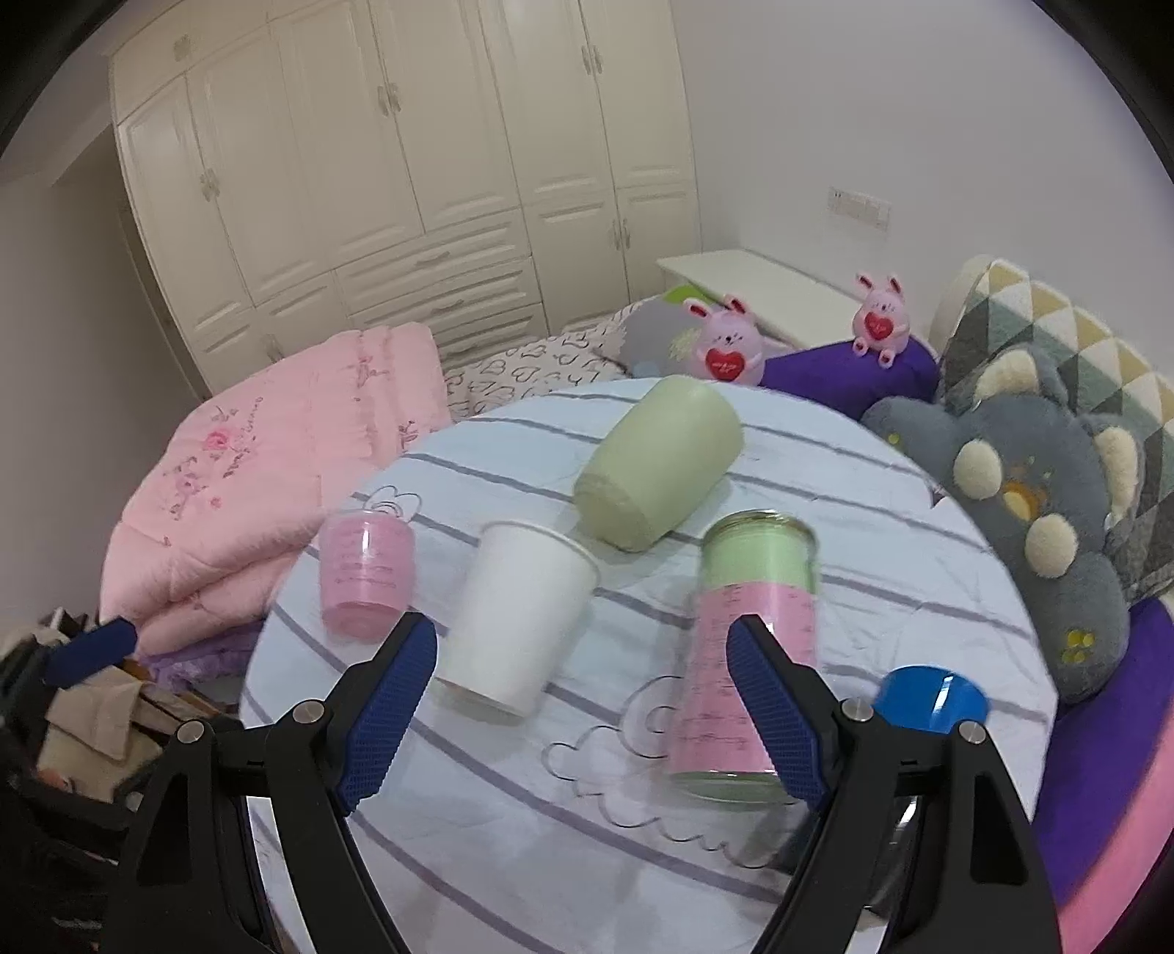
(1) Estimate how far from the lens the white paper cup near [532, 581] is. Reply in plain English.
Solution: The white paper cup near [532, 581] has a depth from the camera of 0.21 m.
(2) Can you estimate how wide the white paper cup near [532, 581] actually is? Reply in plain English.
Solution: To grasp the white paper cup near [532, 581], the gripper must open about 0.06 m.
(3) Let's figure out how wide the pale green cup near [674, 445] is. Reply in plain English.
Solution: The real width of the pale green cup near [674, 445] is roughly 0.07 m.
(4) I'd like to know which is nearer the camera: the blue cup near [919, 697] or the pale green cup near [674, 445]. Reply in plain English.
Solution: When the blue cup near [919, 697] and the pale green cup near [674, 445] are compared by distance to the camera, the closer is the blue cup.
